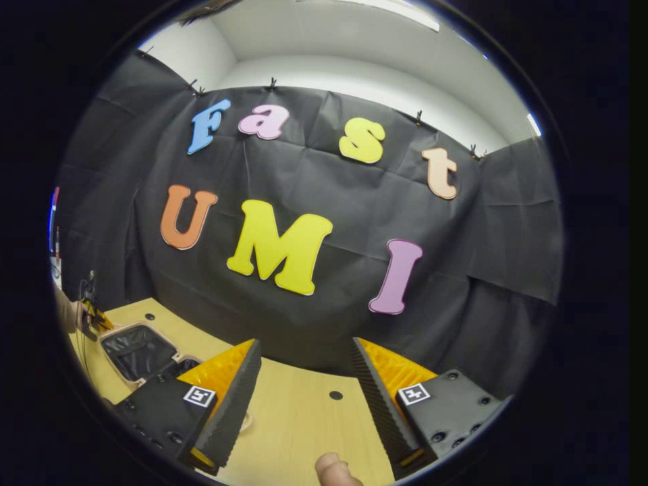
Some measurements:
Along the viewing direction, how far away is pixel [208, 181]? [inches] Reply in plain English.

Pixel [208, 181] sits 36.1in from the camera.

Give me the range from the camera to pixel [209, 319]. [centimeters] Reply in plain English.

Seen from the camera, pixel [209, 319] lies at a depth of 88.8cm.

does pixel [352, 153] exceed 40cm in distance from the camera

yes

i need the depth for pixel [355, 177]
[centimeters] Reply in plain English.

In this image, the depth of pixel [355, 177] is roughly 86.8cm.

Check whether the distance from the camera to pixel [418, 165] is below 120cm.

yes

